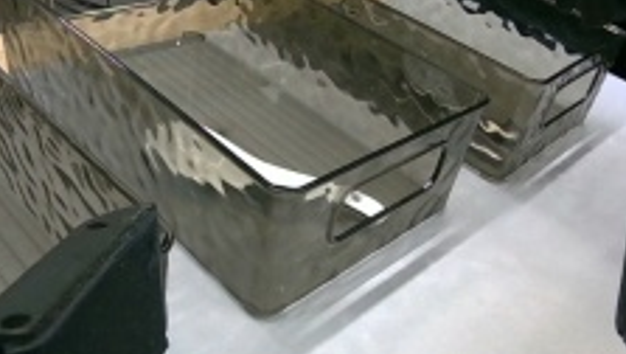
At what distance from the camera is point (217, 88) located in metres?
0.43

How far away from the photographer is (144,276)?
92mm

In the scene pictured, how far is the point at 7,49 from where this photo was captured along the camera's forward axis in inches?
15.28

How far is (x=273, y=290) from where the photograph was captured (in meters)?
0.27

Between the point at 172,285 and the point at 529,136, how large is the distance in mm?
240

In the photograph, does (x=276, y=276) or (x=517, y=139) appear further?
(x=517, y=139)

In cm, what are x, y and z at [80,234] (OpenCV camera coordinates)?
(-3.4, 0.8, 9.0)

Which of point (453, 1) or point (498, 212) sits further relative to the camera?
point (453, 1)

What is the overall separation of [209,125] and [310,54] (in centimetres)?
8.4

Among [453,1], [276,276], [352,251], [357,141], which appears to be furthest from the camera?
[453,1]

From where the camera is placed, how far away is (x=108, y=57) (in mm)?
295

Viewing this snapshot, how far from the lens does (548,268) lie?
0.34 m

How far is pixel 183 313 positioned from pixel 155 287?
18.5 centimetres

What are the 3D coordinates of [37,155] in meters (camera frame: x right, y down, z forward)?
(-0.118, -0.009, 0.269)

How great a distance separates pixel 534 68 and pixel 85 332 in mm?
487

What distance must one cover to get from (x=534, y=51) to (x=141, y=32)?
1.025 ft

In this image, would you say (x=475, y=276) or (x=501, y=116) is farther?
(x=501, y=116)

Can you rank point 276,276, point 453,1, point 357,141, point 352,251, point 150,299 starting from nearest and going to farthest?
point 150,299
point 276,276
point 352,251
point 357,141
point 453,1

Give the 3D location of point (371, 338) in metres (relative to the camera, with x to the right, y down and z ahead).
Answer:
(0.027, 0.074, 0.277)

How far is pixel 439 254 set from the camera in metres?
0.33

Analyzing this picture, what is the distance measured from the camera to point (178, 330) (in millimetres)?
266

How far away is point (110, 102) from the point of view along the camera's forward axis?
309 mm

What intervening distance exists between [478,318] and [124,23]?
322mm
